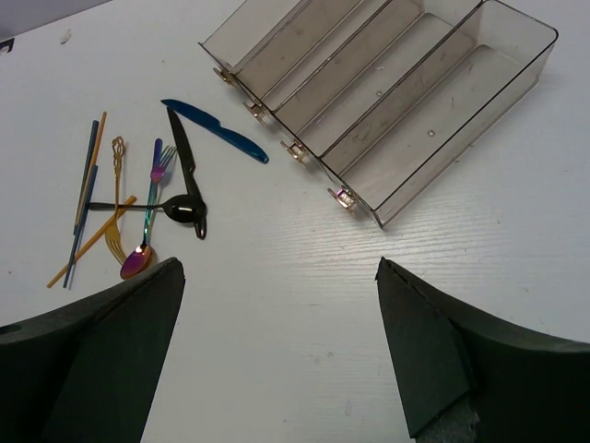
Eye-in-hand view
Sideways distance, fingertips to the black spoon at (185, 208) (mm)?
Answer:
left: 133
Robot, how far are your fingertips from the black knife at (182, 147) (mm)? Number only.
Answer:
399
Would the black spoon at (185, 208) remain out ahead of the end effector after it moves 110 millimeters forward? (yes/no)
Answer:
yes
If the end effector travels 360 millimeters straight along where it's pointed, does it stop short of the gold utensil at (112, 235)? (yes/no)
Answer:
no
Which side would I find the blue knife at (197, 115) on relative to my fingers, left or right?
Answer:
left
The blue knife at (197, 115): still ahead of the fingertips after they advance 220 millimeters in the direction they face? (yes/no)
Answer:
yes
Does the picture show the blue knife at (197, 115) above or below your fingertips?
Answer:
above
